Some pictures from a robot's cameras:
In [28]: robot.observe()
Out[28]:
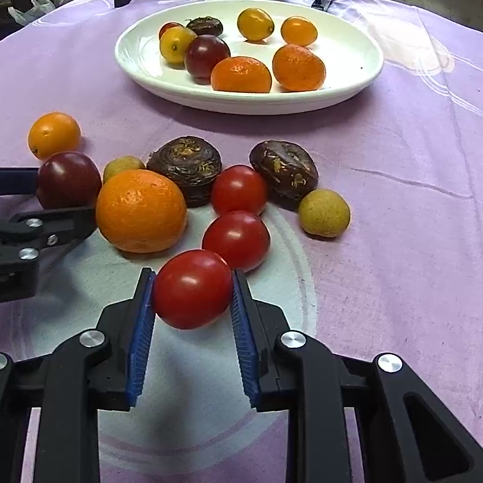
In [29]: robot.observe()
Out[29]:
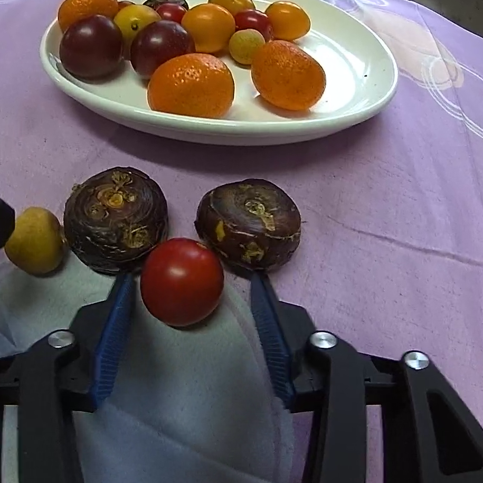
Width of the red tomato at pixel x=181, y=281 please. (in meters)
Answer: 0.029
